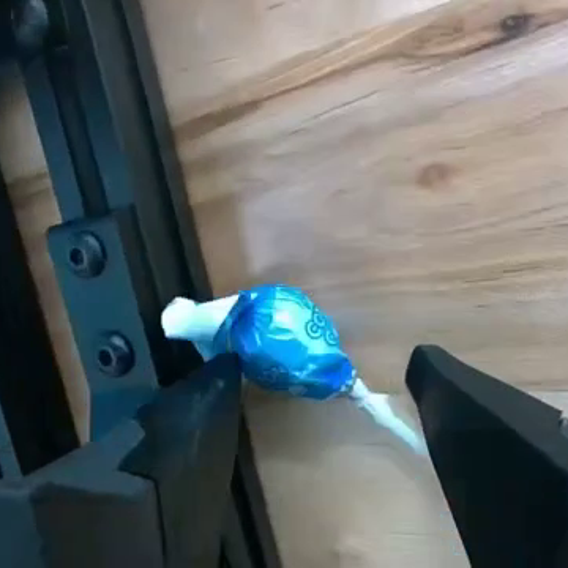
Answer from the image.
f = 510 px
Should the end effector go left or right so it's aligned with the blue-wrapped lollipop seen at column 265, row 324? Answer in JSON. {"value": "left"}
Which way in the onboard image, up or down, gets the tool pointing at the blue-wrapped lollipop? Answer in JSON. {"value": "up"}
In this picture, how far from the camera is the blue-wrapped lollipop? Give it in millimetres. Answer in JSON. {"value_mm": 98}
